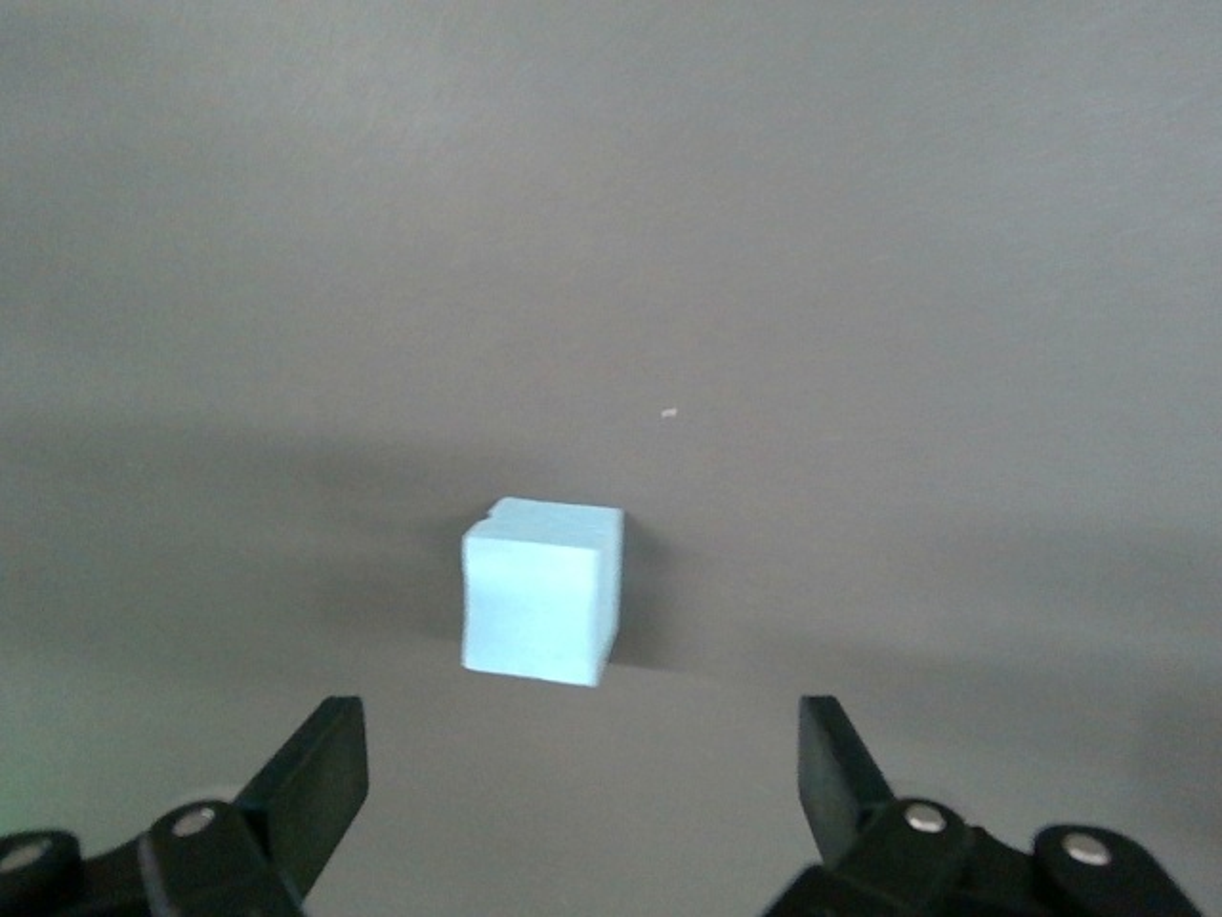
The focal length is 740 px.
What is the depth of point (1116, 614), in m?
0.330
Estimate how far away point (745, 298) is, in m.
0.320
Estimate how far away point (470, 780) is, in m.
0.396
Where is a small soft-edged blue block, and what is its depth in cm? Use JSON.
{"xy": [541, 562], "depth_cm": 29.0}
